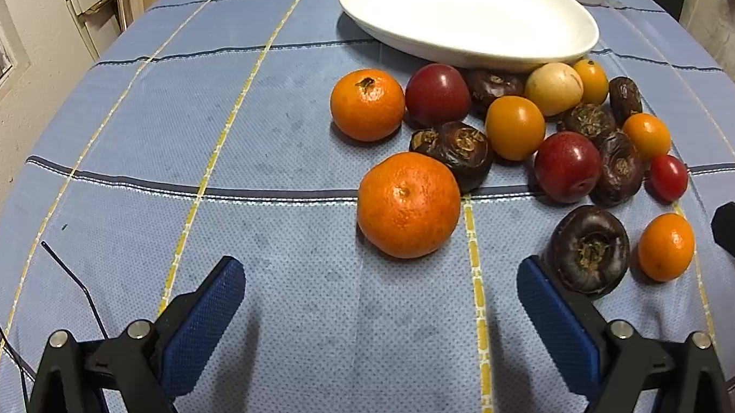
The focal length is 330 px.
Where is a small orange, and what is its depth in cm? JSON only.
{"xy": [407, 195], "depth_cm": 13.3}
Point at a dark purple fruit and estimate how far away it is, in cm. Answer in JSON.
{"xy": [590, 249], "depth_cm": 12.5}
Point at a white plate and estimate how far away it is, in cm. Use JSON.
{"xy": [458, 13], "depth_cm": 31.5}
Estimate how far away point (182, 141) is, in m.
0.214
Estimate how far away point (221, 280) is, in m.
0.093
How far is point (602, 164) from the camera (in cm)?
16.0
